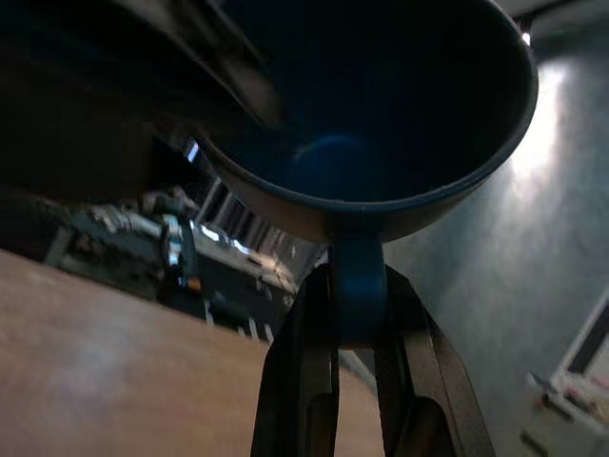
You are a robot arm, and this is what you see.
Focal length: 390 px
Of the spot at pixel x=268, y=215 and the spot at pixel x=442, y=418, which sits deeper in the scene? Tell me briefly.
Answer: The spot at pixel x=268, y=215 is further.
What depth would a depth sensor at the camera report for the spot at pixel x=144, y=405 (centimetres)? Tell me briefly.
Answer: Roughly 31.5 centimetres.
depth of the spot at pixel x=188, y=368
Measure in centimetres. Tell me briefly.
Answer: Depth: 39.6 centimetres.
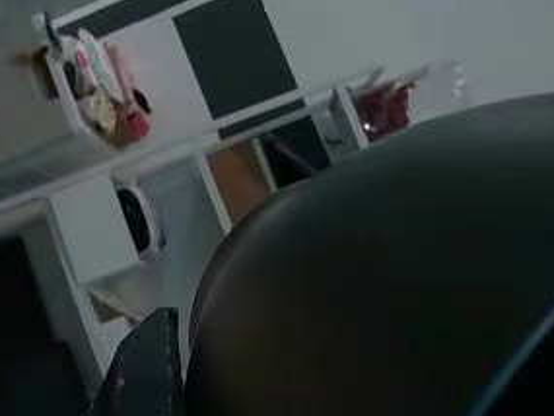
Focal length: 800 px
Of the spot at pixel x=245, y=238 and the spot at pixel x=498, y=372, which sits deeper in the scene? Tell me briefly.
Answer: The spot at pixel x=245, y=238 is further.
What depth would a depth sensor at the camera report for the spot at pixel x=234, y=253 (centimetres)? Tell me briefly.
Answer: Roughly 9.2 centimetres.
depth of the spot at pixel x=158, y=399
Measure in centimetres. Tell me briefly.
Answer: Depth: 7.9 centimetres.
